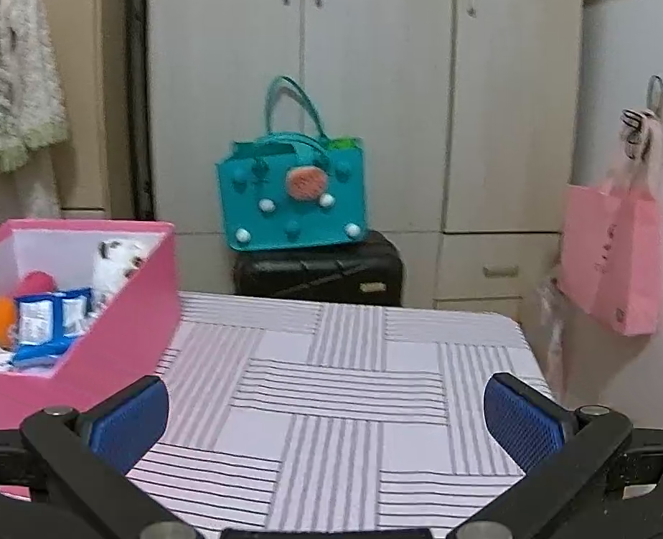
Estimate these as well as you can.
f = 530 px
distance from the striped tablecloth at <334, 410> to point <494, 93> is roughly 1019 mm
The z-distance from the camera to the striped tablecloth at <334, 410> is 433 mm.
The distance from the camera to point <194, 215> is 1245 mm.
